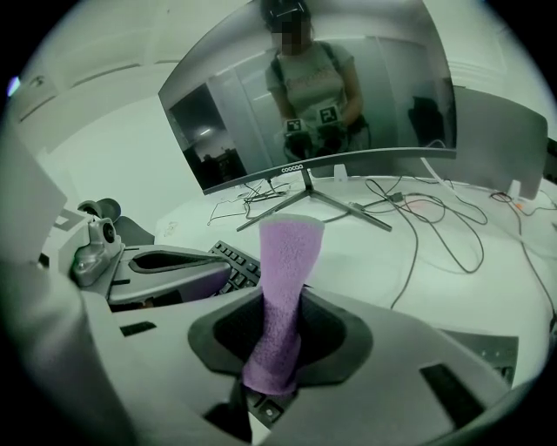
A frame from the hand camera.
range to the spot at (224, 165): 30 cm
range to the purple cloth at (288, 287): 9 cm
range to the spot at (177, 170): 130 cm
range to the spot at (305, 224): 11 cm
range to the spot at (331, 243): 20 cm
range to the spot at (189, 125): 25 cm
